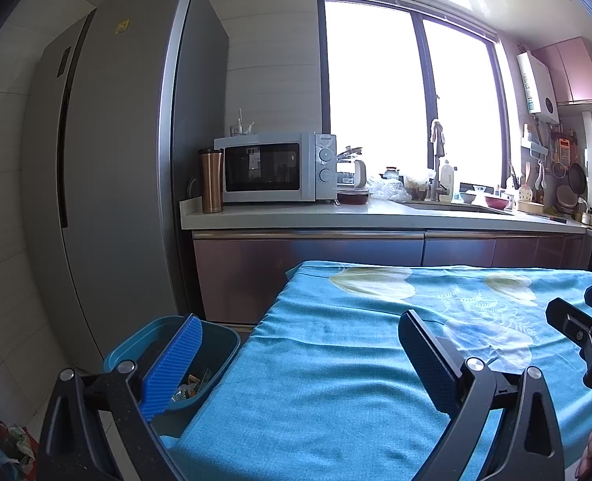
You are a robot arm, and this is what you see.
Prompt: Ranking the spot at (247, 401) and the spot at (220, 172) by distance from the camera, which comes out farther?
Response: spot at (220, 172)

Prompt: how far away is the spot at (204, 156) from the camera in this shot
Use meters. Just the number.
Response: 0.671

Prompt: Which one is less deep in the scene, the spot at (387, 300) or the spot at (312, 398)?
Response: spot at (312, 398)

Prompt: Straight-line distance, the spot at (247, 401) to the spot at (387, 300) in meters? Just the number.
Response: 0.259

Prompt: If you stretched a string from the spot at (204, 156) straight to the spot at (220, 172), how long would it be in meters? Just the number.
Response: 0.072

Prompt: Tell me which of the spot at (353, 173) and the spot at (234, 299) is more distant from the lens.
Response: spot at (353, 173)

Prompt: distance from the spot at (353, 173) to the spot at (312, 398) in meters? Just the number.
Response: 1.024

